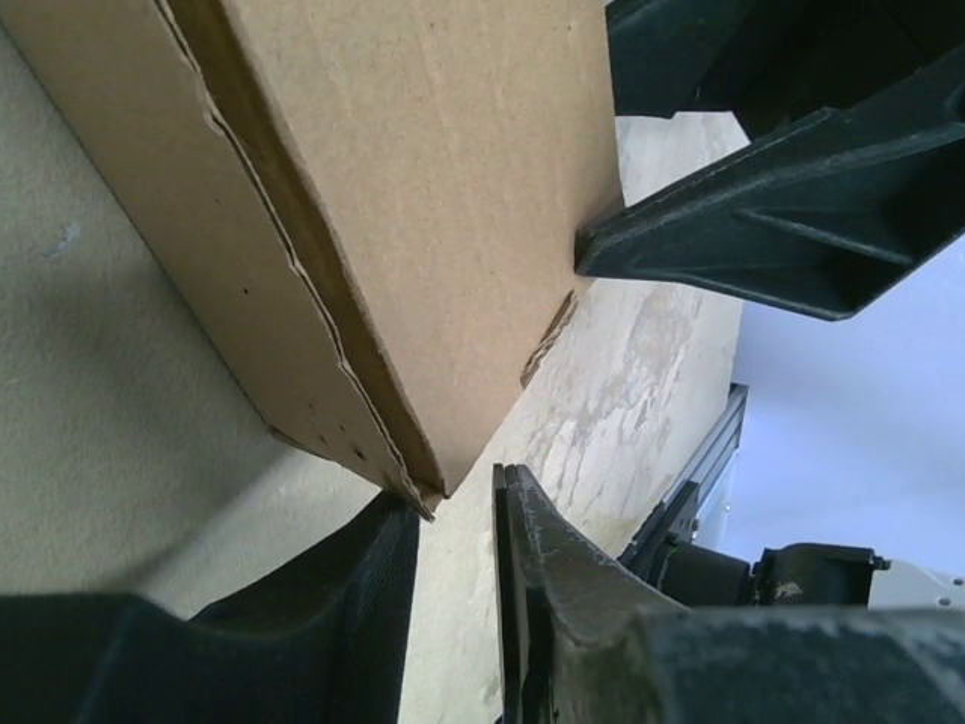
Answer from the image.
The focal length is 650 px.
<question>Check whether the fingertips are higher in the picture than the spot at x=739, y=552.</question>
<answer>Yes</answer>
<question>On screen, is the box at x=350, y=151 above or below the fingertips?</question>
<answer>Above</answer>
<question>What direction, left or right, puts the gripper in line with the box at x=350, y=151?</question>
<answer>Left</answer>
